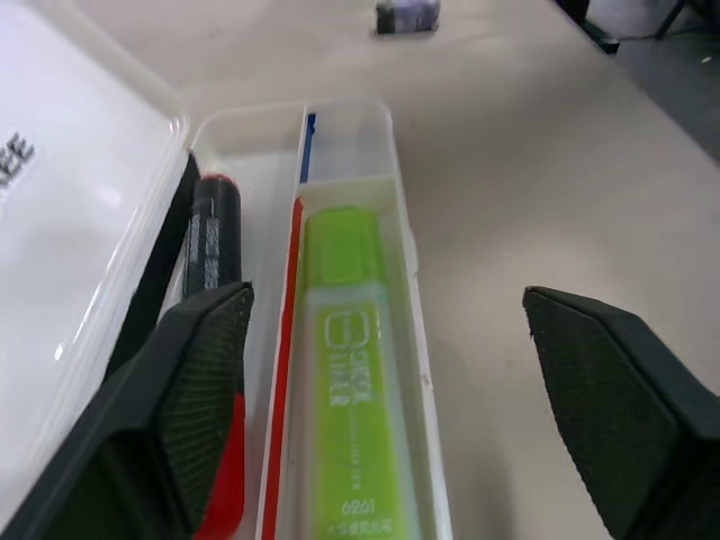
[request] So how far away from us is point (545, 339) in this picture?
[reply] About 94 mm.
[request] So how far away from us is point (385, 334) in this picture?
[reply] About 117 mm.
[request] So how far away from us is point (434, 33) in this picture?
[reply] About 280 mm.
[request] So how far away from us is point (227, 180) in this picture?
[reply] About 173 mm.
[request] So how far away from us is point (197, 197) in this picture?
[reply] About 166 mm.
